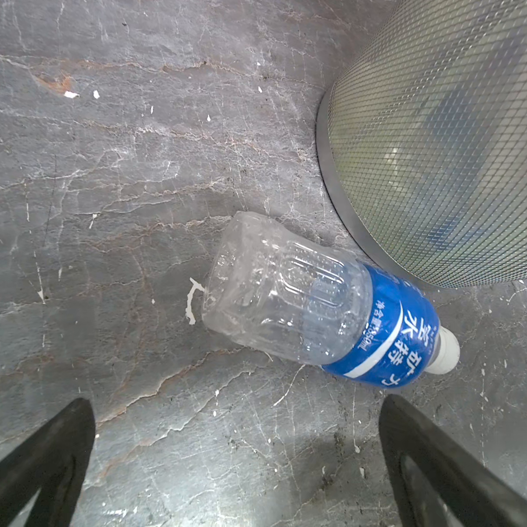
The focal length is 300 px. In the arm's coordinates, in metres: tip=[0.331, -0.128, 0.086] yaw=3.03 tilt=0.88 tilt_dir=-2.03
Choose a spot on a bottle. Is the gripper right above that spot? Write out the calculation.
Bottle: pixel (342, 335)
Spot straight below the gripper: (183, 397)
Error right in the image ≈ 0.066 m
Error up in the image ≈ 0.028 m
Image right, in the arm's axes = (cos(yaw), sin(yaw)) = (cos(3.03), sin(3.03)) = (-0.994, 0.111)
Image up, in the arm's axes = (-sin(yaw), cos(yaw)) = (-0.111, -0.994)
Move = error right × image right + error up × image up = 0.066 × (-0.994, 0.111) + 0.028 × (-0.111, -0.994) = (-0.069, -0.021) m
Goal = tip + move = (0.331, -0.128) + (-0.069, -0.021) = (0.262, -0.149) m
Distance to move = √((-0.069)² + (-0.021)²) = 0.072 m
Lined up (within 0.02 m)? 0.072 ≥ 0.02, so no
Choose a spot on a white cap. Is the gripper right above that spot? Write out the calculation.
White cap: pixel (445, 361)
Spot straight below the gripper: (183, 397)
Error right in the image ≈ 0.146 m
Error up in the image ≈ 0.016 m
Image right, in the arm's axes = (cos(yaw), sin(yaw)) = (cos(3.03), sin(3.03)) = (-0.994, 0.111)
Image up, in the arm's axes = (-sin(yaw), cos(yaw)) = (-0.111, -0.994)
Move = error right × image right + error up × image up = 0.146 × (-0.994, 0.111) + 0.016 × (-0.111, -0.994) = (-0.147, 0.000) m
Goal = tip + move = (0.331, -0.128) + (-0.147, 0.000) = (0.184, -0.128) m
Distance to move = √((-0.147)² + 0.000²) = 0.147 m
Lined up (within 0.02 m)? 0.147 ≥ 0.02, so no
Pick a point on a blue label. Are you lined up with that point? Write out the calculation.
Blue label: pixel (389, 355)
Spot straight below the gripper: (183, 397)
Error right in the image ≈ 0.090 m
Error up in the image ≈ 0.019 m
Image right, in the arm's axes = (cos(yaw), sin(yaw)) = (cos(3.03), sin(3.03)) = (-0.994, 0.111)
Image up, in the arm's axes = (-sin(yaw), cos(yaw)) = (-0.111, -0.994)
Move = error right × image right + error up × image up = 0.090 × (-0.994, 0.111) + 0.019 × (-0.111, -0.994) = (-0.092, -0.009) m
Goal = tip + move = (0.331, -0.128) + (-0.092, -0.009) = (0.239, -0.137) m
Distance to move = √((-0.092)² + (-0.009)²) = 0.092 m
Lined up (within 0.02 m)? 0.092 ≥ 0.02, so no
